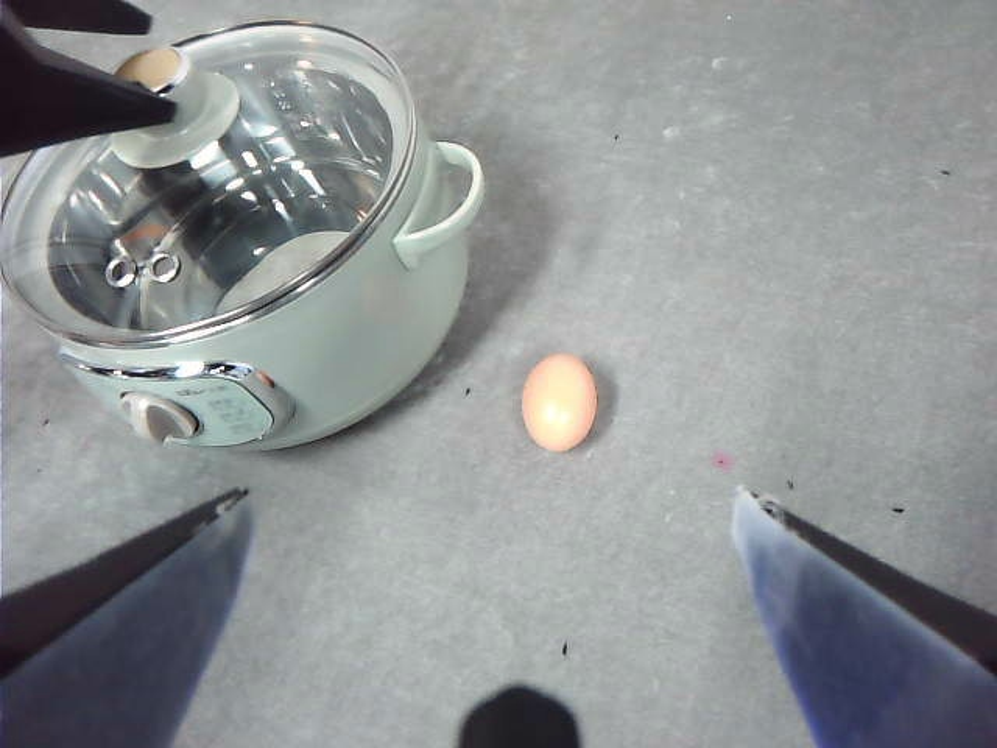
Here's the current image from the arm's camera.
The lateral shift required before the jaws line up with the lid is twenty-two centimetres left.
For the fingertips to be even with the knob at (x=158, y=419), the arm must advance twenty-two centimetres.
The left-right offset of the egg with respect to the end effector is three centimetres right.
The Euclidean distance from the gripper fingertips to the pot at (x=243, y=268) is forty-one centimetres.
Only counting the approach direction, the lid is forward of the fingertip plane by thirty-five centimetres.
Counting only the direction the gripper points, the egg is ahead of the jaw tips by twenty-four centimetres.
